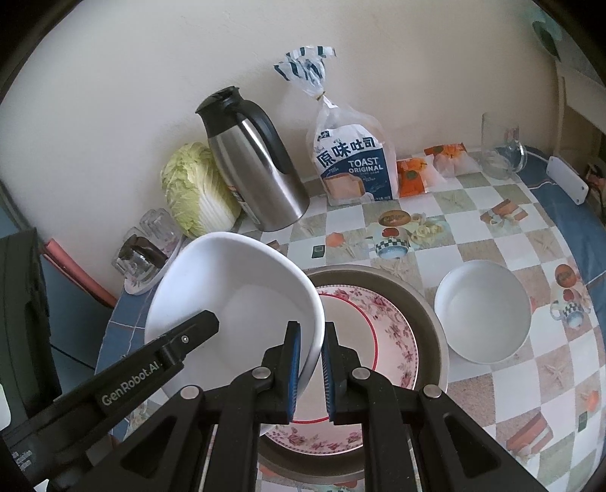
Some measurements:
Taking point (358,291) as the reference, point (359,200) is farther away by 6 in.
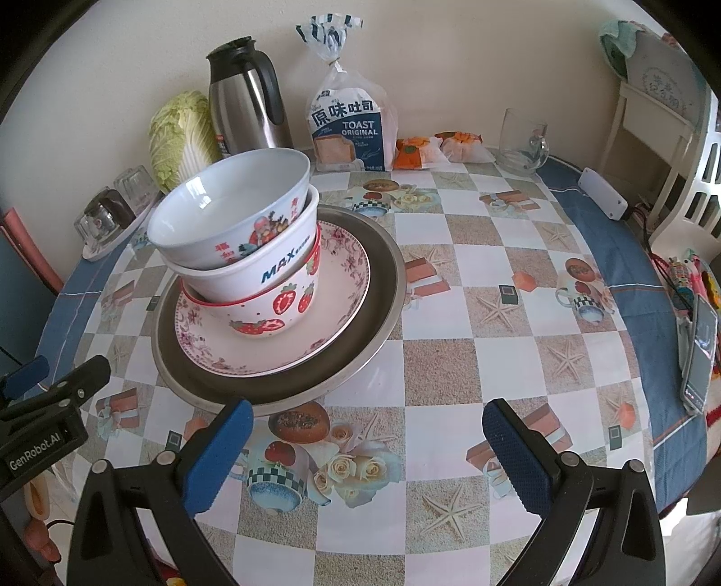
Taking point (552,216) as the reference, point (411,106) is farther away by 4 in.
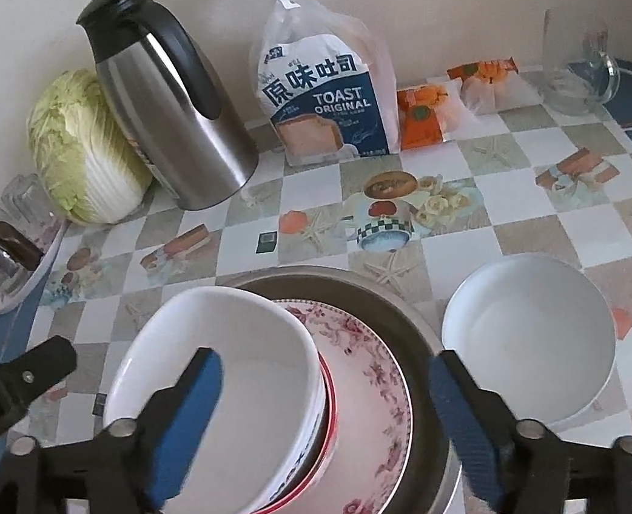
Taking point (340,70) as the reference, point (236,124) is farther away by 4 in.
